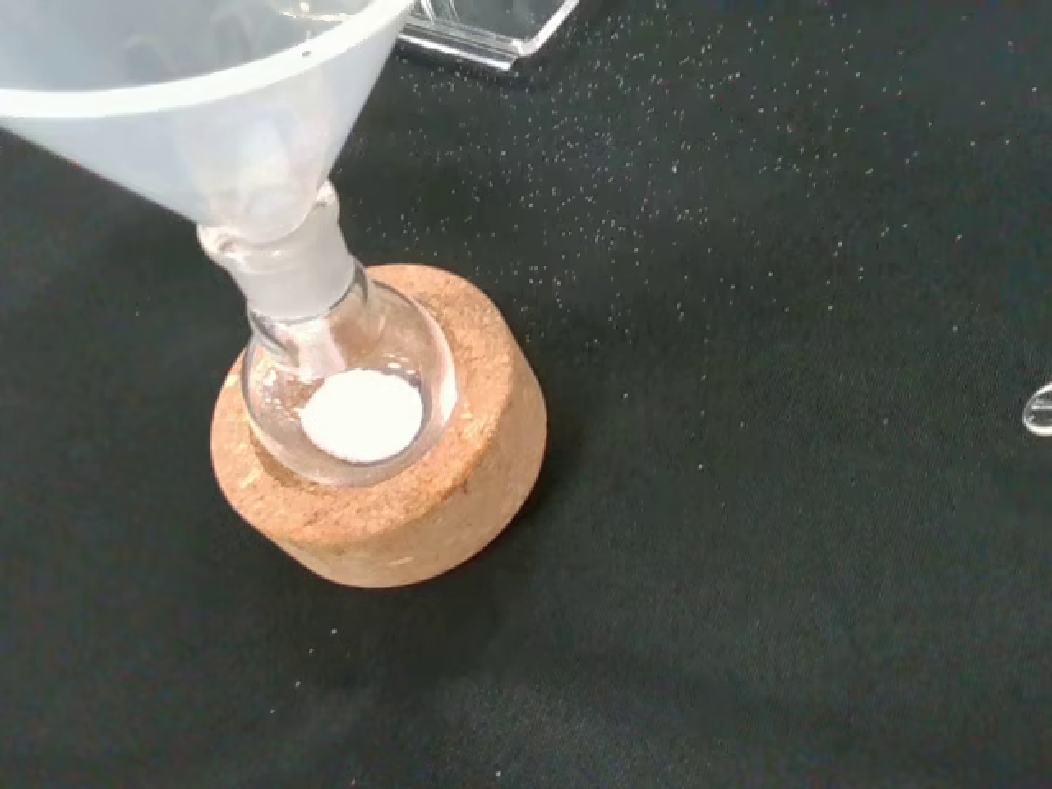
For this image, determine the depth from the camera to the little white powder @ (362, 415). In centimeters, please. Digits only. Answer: 22.5
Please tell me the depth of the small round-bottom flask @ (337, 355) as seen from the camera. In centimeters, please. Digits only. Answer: 21.5
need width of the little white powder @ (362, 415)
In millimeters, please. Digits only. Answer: 23
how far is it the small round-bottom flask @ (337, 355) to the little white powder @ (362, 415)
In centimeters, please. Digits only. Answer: 1.7
